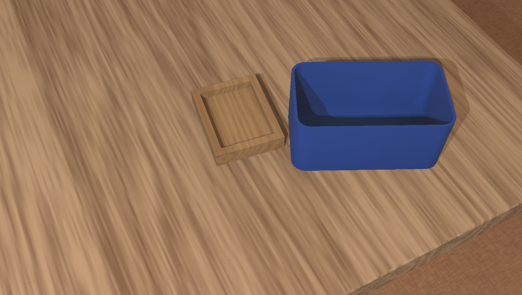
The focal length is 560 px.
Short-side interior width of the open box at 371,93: 64 mm
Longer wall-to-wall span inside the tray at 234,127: 62 mm
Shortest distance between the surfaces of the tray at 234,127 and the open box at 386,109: 5 mm
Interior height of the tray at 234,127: 8 mm
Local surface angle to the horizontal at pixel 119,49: 0 degrees
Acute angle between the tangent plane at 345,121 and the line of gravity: 90 degrees
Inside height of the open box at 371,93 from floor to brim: 54 mm
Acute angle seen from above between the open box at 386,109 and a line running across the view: 1 degree
